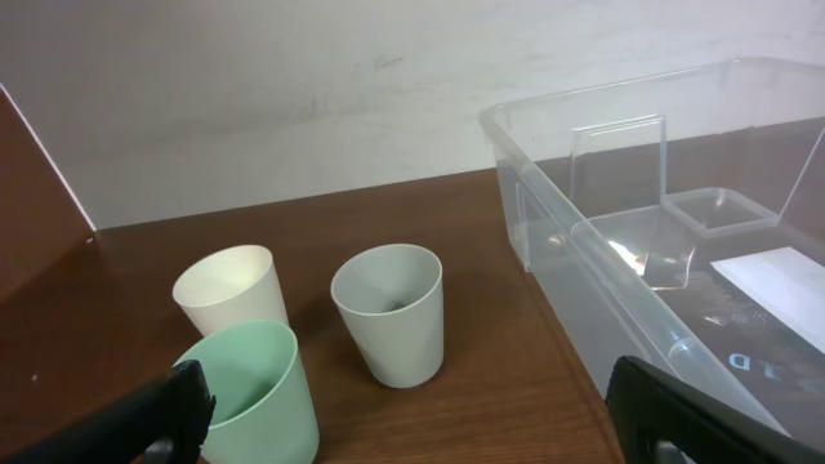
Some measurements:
<question>The mint green plastic cup @ (264,425) and the white cup @ (388,297): which one is farther from the gripper's fingertips?</question>
<answer>white cup</answer>
<question>Getting the container @ (663,166) to the white cup @ (388,297) means moving it which way on screen, right or left?</question>
<answer>left</answer>
<question>i need to know: does the mint green plastic cup @ (264,425) go farther from the camera or closer to the camera when it's moved to the container @ (663,166)?</question>
<answer>farther</answer>
<question>Hey, in this wrist-cam shot, is the container @ (663,166) down or up from the white cup @ (388,297)?</question>
<answer>up</answer>
